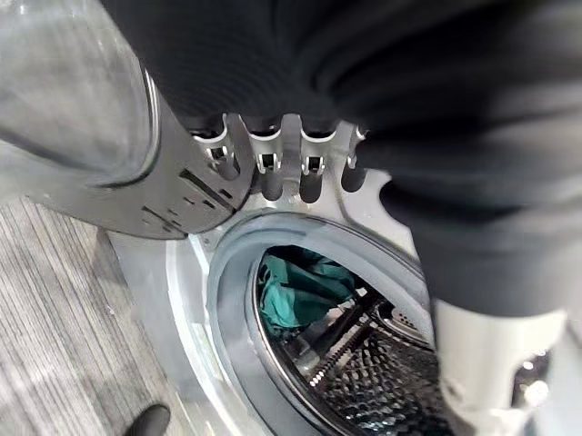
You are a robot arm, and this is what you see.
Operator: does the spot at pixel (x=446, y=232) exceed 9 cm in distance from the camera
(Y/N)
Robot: N
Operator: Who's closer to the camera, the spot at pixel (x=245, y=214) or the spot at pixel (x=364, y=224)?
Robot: The spot at pixel (x=364, y=224).
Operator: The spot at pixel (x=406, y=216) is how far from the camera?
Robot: The depth is 6.6 cm.
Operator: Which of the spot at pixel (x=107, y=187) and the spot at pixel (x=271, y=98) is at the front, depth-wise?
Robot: That would be the spot at pixel (x=271, y=98).
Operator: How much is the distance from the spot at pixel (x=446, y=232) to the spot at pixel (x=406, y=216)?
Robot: About 0.9 cm apart.
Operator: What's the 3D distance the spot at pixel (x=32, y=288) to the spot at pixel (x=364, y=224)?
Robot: Around 58.9 cm, point to point.
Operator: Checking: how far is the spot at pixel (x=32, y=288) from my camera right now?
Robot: Estimated at 48.4 cm.
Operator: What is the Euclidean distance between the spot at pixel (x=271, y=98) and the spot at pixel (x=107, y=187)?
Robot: About 24.1 cm.
